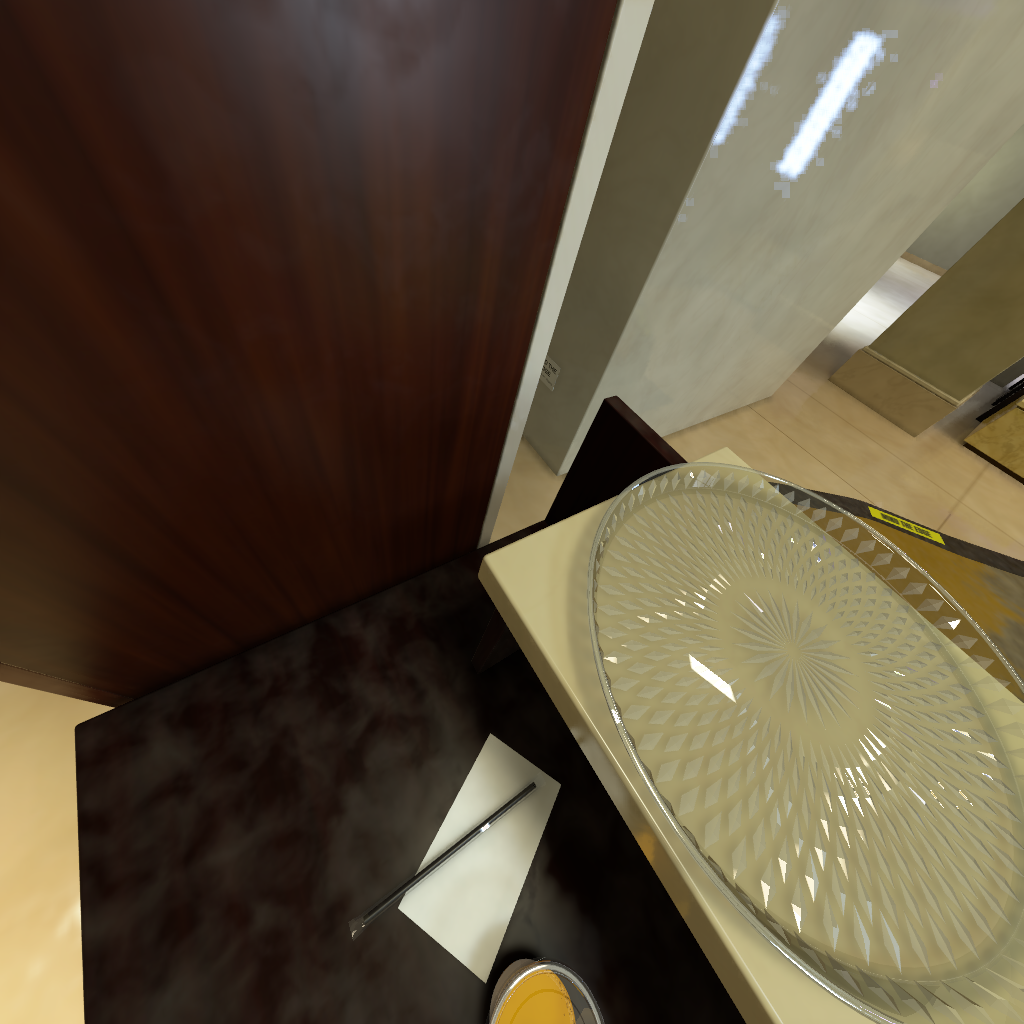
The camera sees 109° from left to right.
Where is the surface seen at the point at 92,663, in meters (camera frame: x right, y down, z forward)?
(-0.367, 0.133, 0.315)

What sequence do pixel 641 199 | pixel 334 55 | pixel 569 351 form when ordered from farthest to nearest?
pixel 569 351 → pixel 641 199 → pixel 334 55

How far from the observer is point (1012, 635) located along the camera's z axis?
6.065 feet

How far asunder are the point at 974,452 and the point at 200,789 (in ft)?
16.522

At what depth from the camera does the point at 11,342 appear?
150 mm

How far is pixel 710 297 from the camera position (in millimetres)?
1364

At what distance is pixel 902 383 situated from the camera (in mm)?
2918

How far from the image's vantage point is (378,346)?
0.238 metres

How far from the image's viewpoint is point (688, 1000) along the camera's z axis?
1.109 feet

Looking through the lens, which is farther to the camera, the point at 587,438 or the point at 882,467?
the point at 882,467

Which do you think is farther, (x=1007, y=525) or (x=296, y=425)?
(x=1007, y=525)

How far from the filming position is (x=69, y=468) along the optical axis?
0.196 m

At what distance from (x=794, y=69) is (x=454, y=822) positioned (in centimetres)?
160.7

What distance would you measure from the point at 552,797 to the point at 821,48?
161.4 centimetres

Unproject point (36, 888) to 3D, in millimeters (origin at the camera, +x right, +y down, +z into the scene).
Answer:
(-1028, 814, 779)

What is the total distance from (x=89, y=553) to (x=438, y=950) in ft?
1.422

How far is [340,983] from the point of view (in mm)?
303

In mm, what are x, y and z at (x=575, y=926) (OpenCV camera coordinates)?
(62, 404, 351)

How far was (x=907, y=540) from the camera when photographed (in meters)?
2.131

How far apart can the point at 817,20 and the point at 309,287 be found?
4.461 feet

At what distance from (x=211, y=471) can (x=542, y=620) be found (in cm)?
23.9

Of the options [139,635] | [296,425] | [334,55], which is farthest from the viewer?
[139,635]
